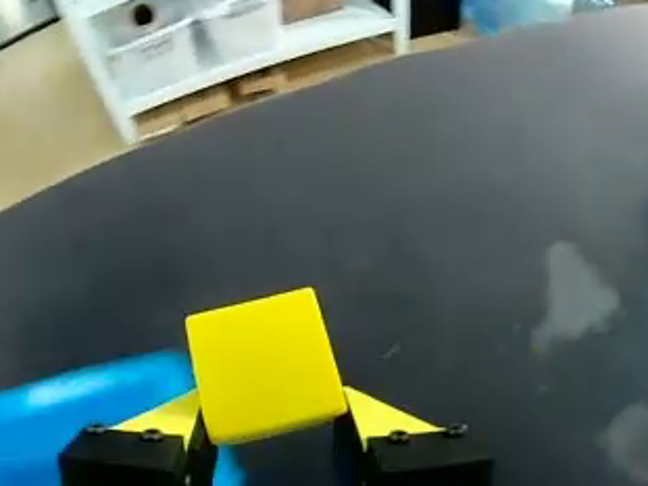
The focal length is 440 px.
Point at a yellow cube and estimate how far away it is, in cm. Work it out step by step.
Pixel: (261, 353)
Opposite edges: (197, 383), (329, 352)
Span in pixels = sqrt((329 - 197)^2 + (383 - 352)^2) = 136 px
Physical span: about 3.2 cm
Depth = focal length * physical span / span in pixels = 440 * 3.2 / 136 = 10.4 cm
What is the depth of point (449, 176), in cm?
28.0
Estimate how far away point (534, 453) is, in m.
0.169
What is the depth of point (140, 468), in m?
0.071
